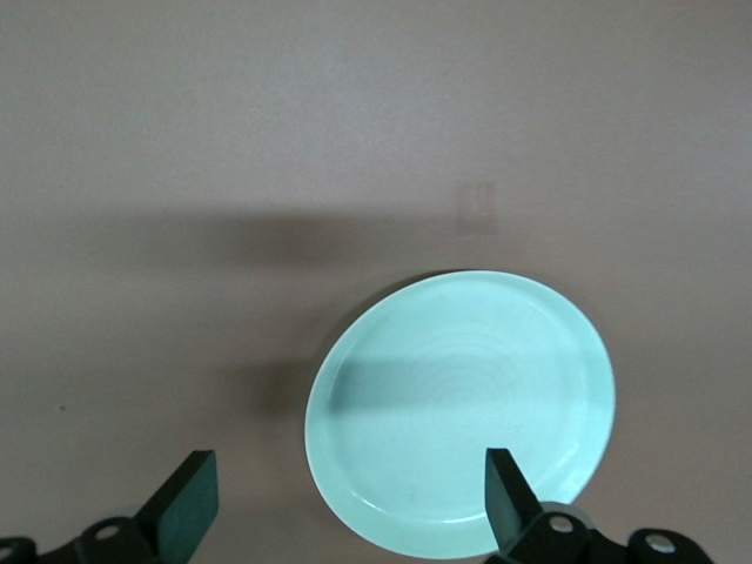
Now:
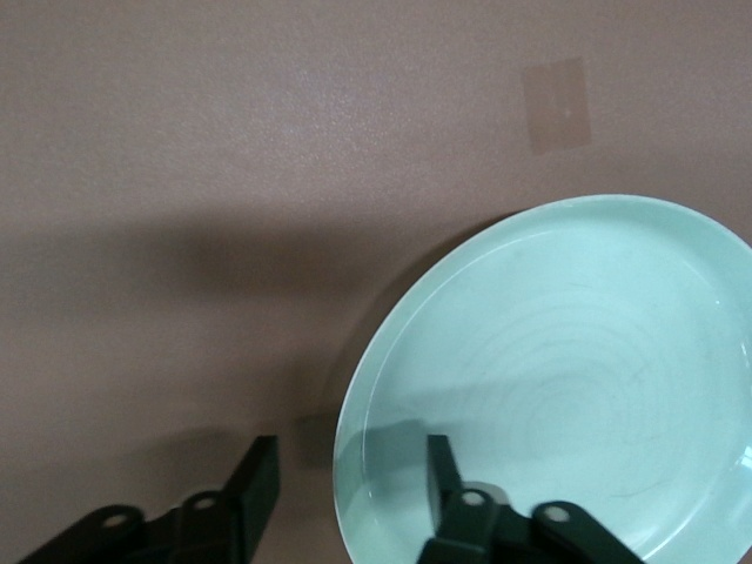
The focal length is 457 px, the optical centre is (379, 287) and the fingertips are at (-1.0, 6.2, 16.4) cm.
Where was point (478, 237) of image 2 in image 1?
[414, 285]
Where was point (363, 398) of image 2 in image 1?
[338, 359]
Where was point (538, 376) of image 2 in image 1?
[446, 374]
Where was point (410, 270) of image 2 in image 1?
[371, 297]
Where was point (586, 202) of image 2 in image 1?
[488, 274]
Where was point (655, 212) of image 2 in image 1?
[531, 285]
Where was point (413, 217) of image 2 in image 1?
[377, 265]
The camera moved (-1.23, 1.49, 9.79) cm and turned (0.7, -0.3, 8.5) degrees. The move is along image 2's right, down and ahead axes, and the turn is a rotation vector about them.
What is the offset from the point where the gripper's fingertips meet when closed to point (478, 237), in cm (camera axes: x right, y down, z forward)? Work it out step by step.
In image 1: (414, 285)
Lens distortion: small
Corrected for the turn = (414, 285) rotated by (-0.7, 0.3, -8.5) degrees = (416, 285)
Shift in x = 416 - 478 = -62 px
Pixels from centre = 416 - 379 = 37 px
Depth = (focal length * move right - pixels from centre * move ahead) / shift = (457 * (-1.23) - 37 * 9.79) / (-62) = (-562.11 - 362.23) / (-62) = -924.34 / (-62) = 14.9 cm
Right of the camera = (x - centre x) * depth / focal length = (478 - 379) * 14.9 / 457 = 3.2 cm
Down from the camera = (y - centre y) * depth / focal length = (237 - 287) * 14.9 / 457 = -1.6 cm
Offset = (right, down, depth) - fingertips = (3.2, -1.6, 14.9) - (-1.0, 6.2, 16.4) = (4.2, -7.8, -1.5) cm
Would the fingertips close on that exact spot? no
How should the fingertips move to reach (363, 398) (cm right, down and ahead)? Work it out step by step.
In image 1: (338, 359)
Lens distortion: small, but there's too little parallax to triangulate reliably
Depth by eye ~ 15.7 cm
Right of the camera = (x - centre x) * depth / focal length = (363 - 379) * 15.7 / 457 = -0.5 cm
Down from the camera = (y - centre y) * depth / focal length = (398 - 287) * 15.7 / 457 = 3.8 cm
Offset = (right, down, depth) - fingertips = (-0.5, 3.8, 15.7) - (-1.0, 6.2, 16.4) = (0.5, -2.4, -0.7) cm
Would the fingertips close on that exact spot? no
